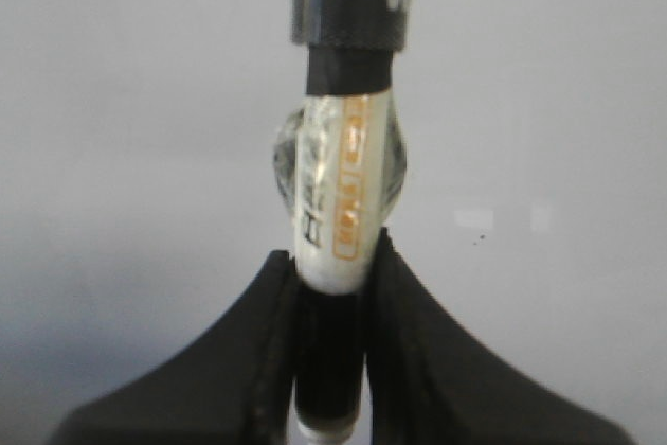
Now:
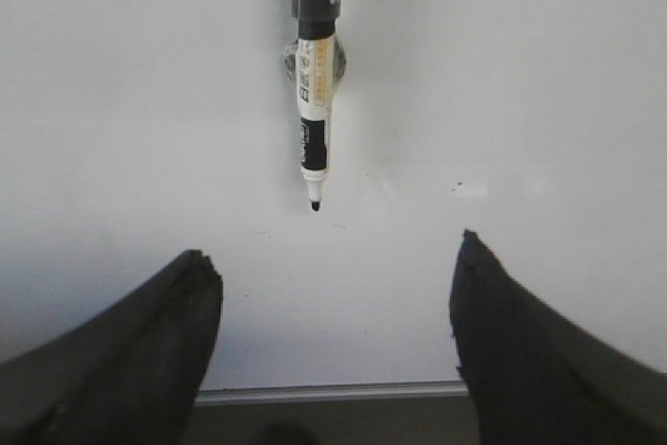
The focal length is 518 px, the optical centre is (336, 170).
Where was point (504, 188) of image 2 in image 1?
[529, 243]
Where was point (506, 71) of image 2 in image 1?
[538, 116]
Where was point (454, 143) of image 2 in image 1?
[476, 192]
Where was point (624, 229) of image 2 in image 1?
[657, 292]
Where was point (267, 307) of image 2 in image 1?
hidden
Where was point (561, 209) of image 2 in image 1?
[590, 268]
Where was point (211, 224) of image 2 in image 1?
[200, 271]
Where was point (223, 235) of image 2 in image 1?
[213, 284]
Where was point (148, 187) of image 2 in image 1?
[131, 228]
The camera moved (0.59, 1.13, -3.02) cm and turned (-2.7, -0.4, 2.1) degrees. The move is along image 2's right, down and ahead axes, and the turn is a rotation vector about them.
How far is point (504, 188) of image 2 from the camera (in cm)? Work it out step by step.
In image 1: (529, 243)
Lens distortion: small
Without the rotation = (529, 243) rotated by (2.7, 0.4, -2.1) degrees = (534, 211)
Shift in x = 534 - 504 = 30 px
Pixels from centre = 534 - 336 = 198 px
Depth = (focal length * move right - pixels from centre * move ahead) / shift = (518 * 0.59 - 198 * (-3.02)) / 30 = (305.62 - (-597.96)) / 30 = 903.58 / 30 = 30.1 cm
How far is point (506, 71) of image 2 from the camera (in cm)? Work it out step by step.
In image 1: (538, 116)
Lens distortion: small
Without the rotation = (538, 116) rotated by (2.7, 0.4, -2.1) degrees = (541, 83)
Shift in x = 541 - 506 = 35 px
Pixels from centre = 541 - 336 = 205 px
Depth = (focal length * move right - pixels from centre * move ahead) / shift = (518 * 0.59 - 205 * (-3.02)) / 35 = (305.62 - (-619.1)) / 35 = 924.72 / 35 = 26.4 cm
